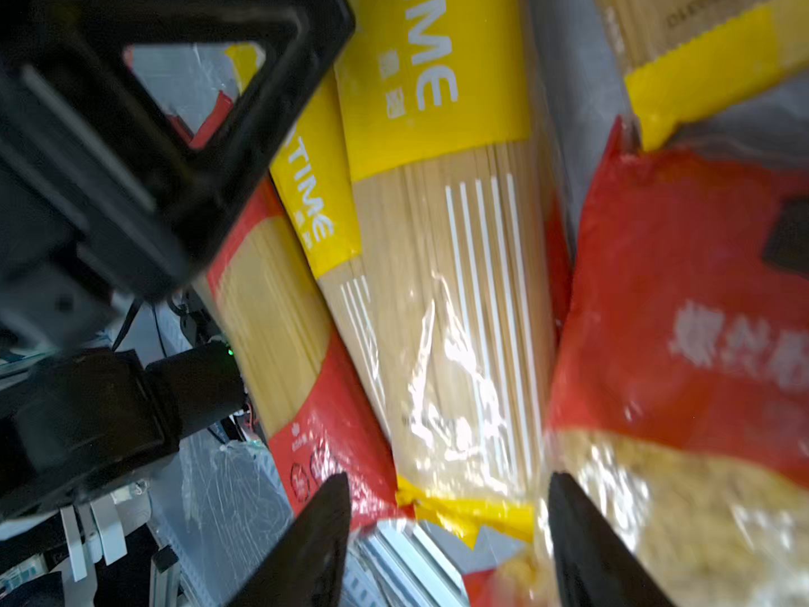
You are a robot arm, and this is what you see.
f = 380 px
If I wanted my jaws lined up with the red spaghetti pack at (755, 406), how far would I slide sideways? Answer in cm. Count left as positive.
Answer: -8
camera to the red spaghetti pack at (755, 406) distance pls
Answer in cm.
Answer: 9
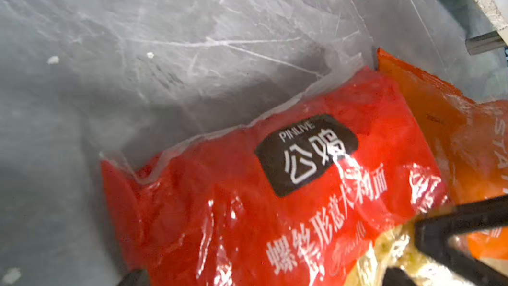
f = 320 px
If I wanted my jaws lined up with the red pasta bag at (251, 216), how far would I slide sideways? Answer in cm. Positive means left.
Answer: 1
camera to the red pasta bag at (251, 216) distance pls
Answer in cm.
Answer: 13
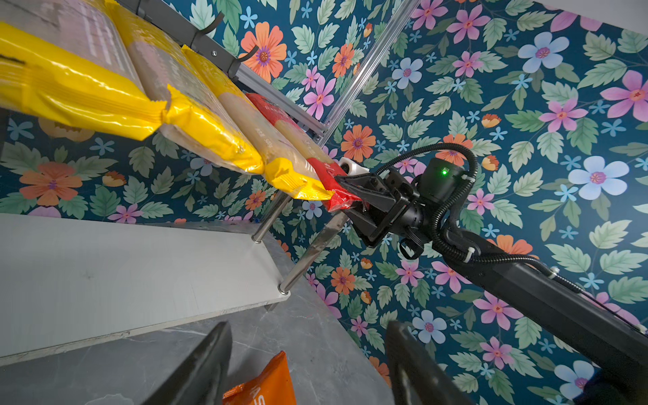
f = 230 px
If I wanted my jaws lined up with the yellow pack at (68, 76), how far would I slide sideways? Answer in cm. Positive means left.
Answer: 10
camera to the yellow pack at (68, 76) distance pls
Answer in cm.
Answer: 9
